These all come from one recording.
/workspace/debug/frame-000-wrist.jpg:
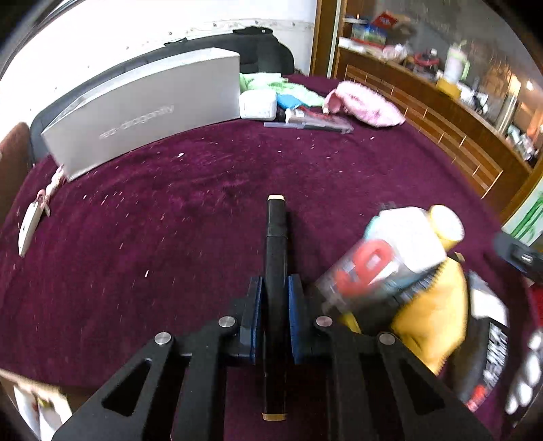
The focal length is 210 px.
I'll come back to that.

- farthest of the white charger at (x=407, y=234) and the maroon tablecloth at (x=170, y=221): the maroon tablecloth
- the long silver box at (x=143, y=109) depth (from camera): 0.187 m
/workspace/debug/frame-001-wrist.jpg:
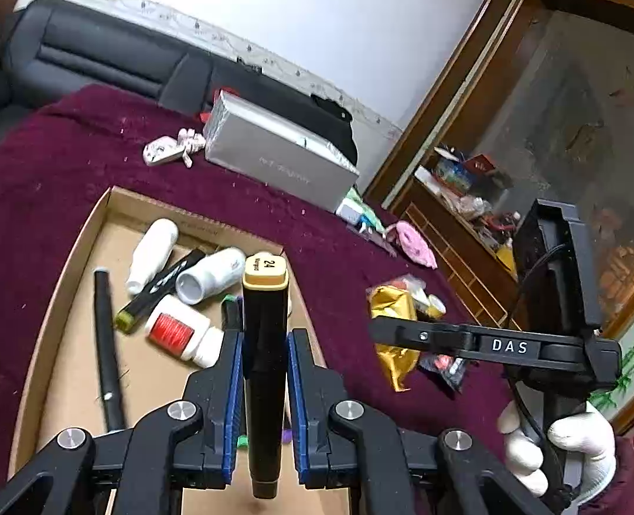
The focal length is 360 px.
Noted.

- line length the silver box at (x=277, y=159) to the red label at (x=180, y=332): 0.453 m
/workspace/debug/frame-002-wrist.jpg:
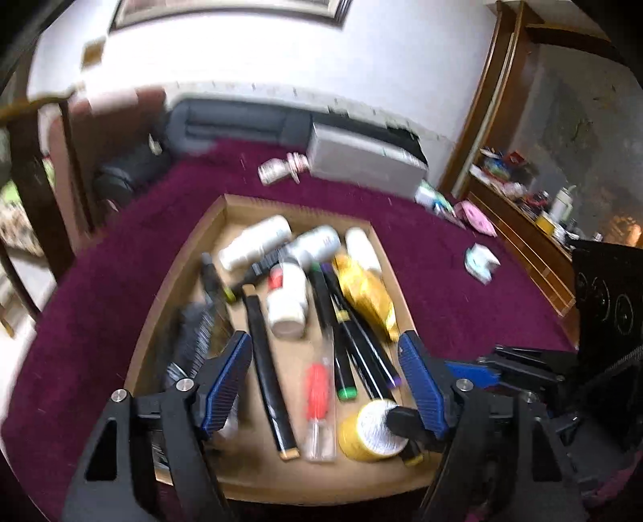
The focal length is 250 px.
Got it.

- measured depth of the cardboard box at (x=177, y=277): 0.176 m
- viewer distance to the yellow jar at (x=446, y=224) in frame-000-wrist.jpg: 0.138 m
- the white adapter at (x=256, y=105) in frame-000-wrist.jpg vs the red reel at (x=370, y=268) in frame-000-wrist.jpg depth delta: 0.127 m
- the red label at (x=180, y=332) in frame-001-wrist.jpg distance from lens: 0.223 m
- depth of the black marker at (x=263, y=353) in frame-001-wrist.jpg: 0.107 m
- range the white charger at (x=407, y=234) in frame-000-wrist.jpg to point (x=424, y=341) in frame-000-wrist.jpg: 0.074 m
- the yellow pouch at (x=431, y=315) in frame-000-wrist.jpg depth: 0.091 m
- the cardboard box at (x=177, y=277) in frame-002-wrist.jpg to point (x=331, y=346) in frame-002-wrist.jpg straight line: 0.137 m
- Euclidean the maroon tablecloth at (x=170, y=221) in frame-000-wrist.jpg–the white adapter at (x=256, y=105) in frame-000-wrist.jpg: 0.188 m
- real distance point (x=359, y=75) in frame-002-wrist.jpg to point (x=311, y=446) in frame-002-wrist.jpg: 1.887 m
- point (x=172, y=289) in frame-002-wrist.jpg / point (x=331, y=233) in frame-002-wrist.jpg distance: 0.182 m
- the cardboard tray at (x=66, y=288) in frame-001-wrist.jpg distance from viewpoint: 0.196 m
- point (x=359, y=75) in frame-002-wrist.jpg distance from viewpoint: 1.288 m
